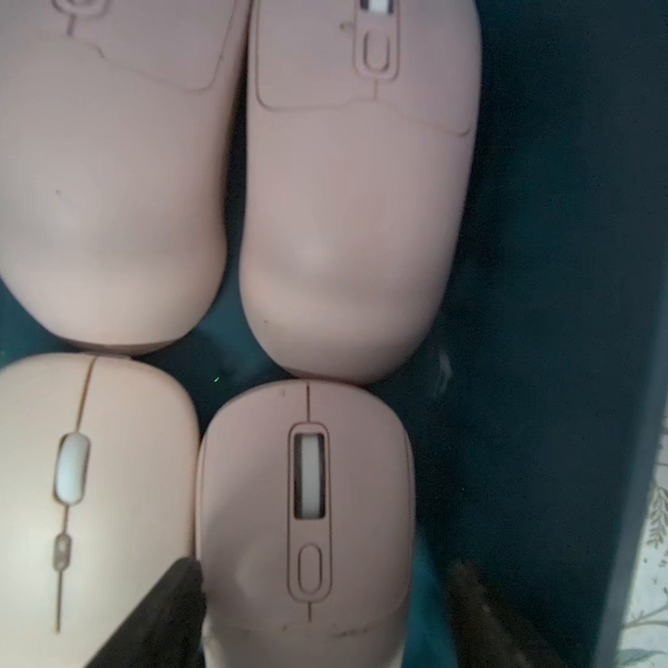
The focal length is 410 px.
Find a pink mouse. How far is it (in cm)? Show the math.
Position in the image: (305, 489)
Edge pixels: (197, 552), (411, 552)
Span in pixels = 411 − 197 = 214 px
Physical span ≈ 5.0 cm
Depth = focal length × physical span / span in pixels = 410 × 5.0 / 214 = 9.6 cm
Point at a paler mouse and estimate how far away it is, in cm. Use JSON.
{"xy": [63, 502], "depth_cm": 9.4}
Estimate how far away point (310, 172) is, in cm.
9.1
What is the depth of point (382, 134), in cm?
9.1
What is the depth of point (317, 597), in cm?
9.0
